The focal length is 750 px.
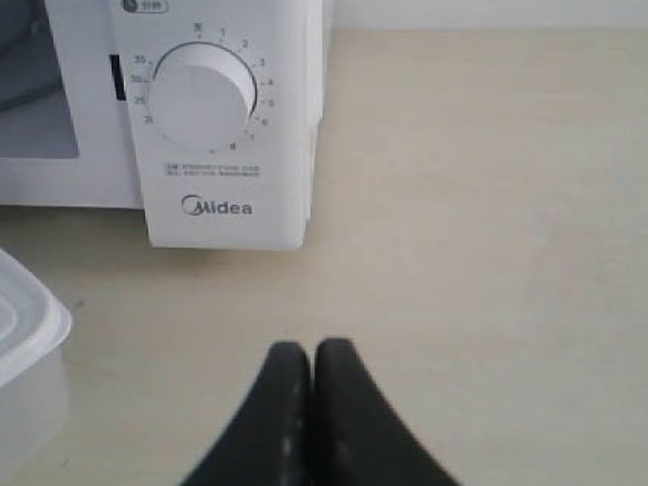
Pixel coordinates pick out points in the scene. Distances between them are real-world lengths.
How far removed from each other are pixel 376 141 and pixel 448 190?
0.239 ft

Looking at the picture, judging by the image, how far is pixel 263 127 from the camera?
345 millimetres

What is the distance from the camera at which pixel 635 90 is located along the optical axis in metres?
0.570

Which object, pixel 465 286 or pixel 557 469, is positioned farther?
pixel 465 286

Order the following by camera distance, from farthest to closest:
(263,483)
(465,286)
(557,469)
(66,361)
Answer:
(465,286)
(66,361)
(557,469)
(263,483)

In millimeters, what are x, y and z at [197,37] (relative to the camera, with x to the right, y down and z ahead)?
(-54, -88, 316)

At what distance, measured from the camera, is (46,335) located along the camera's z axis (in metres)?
0.289

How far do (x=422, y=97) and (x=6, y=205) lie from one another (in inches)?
11.92

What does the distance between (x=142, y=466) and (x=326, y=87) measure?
34.9 centimetres

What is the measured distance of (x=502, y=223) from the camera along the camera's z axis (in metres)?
0.441

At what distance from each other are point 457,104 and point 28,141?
0.302 meters

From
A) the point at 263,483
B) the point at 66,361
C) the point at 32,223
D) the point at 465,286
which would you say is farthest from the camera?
the point at 32,223

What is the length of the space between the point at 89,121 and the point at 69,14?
5.8cm

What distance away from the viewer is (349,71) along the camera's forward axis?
1.985ft

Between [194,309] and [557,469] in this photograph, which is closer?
[557,469]

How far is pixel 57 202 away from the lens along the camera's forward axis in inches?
16.65

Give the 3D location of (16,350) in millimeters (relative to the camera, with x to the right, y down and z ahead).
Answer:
(-114, 39, 281)

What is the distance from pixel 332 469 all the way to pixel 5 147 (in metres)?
0.381

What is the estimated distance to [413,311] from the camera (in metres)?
0.384

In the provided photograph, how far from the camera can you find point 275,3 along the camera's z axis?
30.5cm

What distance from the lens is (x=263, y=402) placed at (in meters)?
0.096

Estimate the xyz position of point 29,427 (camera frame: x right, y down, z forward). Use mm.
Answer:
(-124, 77, 324)

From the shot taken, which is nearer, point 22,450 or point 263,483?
point 263,483
